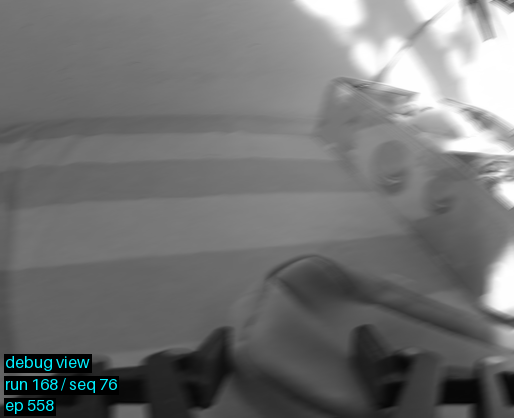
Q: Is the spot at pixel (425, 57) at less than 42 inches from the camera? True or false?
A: true
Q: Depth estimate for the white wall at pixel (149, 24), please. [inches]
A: 13.9
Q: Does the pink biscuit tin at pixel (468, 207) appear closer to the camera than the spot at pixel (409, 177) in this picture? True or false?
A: true
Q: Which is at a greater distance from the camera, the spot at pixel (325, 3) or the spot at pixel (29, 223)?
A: spot at pixel (325, 3)
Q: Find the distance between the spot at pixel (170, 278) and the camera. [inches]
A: 8.0
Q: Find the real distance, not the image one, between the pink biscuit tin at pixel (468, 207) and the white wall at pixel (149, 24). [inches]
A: 13.5
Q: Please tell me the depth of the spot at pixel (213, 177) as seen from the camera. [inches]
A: 11.9
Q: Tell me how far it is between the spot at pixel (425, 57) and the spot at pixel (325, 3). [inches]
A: 7.7
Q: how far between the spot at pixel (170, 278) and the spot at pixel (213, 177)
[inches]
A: 4.7
